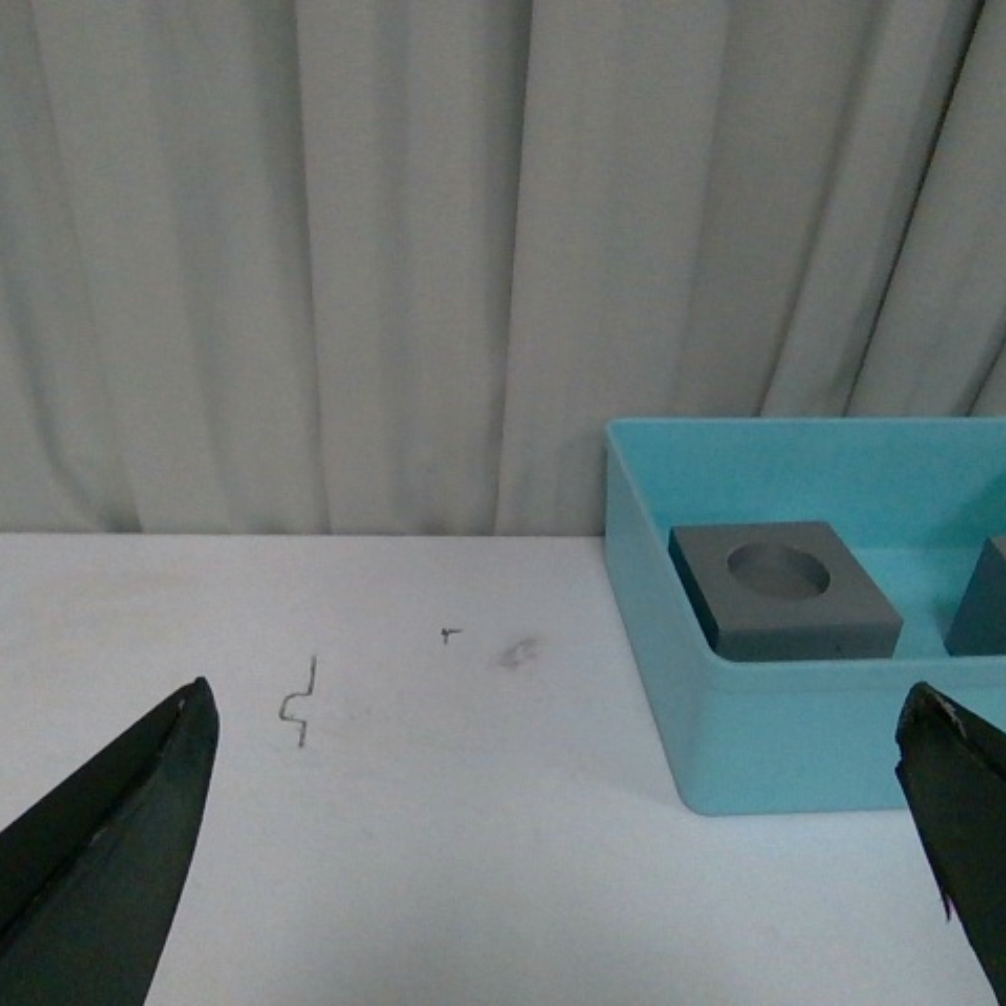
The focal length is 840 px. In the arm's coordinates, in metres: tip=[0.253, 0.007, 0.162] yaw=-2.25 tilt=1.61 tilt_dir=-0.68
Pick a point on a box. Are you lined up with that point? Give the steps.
Box: at (780, 734)
Where the gripper would land if lowered vertically: below the image
Gap right in the image ≈ 0.134 m
Gap up in the image ≈ 0.193 m
Image right, in the arm's axes = (cos(yaw), sin(yaw)) = (cos(-2.25), sin(-2.25)) = (-0.628, -0.778)
Image up, in the arm's axes = (-sin(yaw), cos(yaw)) = (0.778, -0.628)
Move = gap right × image right + gap up × image up = 0.134 × (-0.628, -0.778) + 0.193 × (0.778, -0.628) = (0.066, -0.225) m
Goal = tip + move = (0.253, 0.007) + (0.066, -0.225) = (0.319, -0.218) m
Length of the move = √(0.066² + (-0.225)²) = 0.234 m
Lined up (within 0.02 m)? 0.234 ≥ 0.02, so no
